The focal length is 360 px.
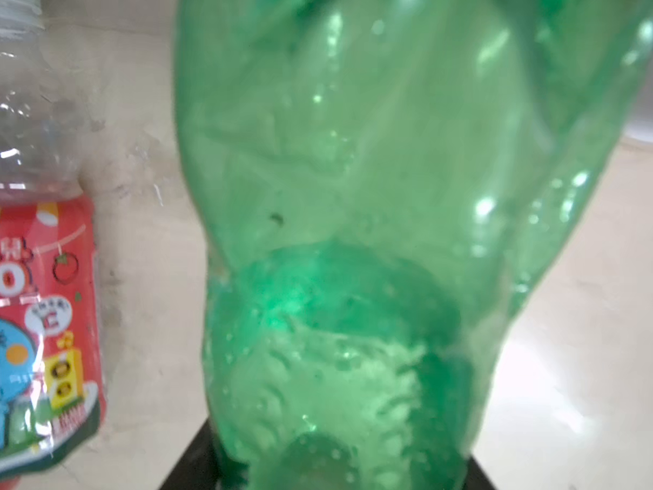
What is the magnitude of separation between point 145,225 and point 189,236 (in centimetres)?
2.5

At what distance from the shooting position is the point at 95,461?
0.247 meters

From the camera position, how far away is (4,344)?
0.153 meters

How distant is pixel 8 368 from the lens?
0.157 m

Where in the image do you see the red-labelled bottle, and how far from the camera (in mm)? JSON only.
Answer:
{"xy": [15, 260], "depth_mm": 146}

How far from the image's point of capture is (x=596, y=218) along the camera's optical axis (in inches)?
8.28

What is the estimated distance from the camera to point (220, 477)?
0.076m

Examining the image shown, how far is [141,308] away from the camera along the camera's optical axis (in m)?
0.216

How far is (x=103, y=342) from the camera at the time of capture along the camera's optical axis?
0.222 m

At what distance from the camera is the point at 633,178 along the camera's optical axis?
204 mm

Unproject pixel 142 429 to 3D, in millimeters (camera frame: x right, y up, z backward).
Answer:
(-117, -109, -242)

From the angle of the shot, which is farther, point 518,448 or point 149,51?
point 518,448

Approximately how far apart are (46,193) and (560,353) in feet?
0.964

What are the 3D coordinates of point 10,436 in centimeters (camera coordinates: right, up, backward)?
(-13.7, -7.7, -16.5)

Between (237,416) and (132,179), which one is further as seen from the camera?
(132,179)

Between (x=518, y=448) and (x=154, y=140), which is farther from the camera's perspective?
(x=518, y=448)

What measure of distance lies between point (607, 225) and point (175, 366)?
0.270 m

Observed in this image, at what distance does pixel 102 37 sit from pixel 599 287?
308mm
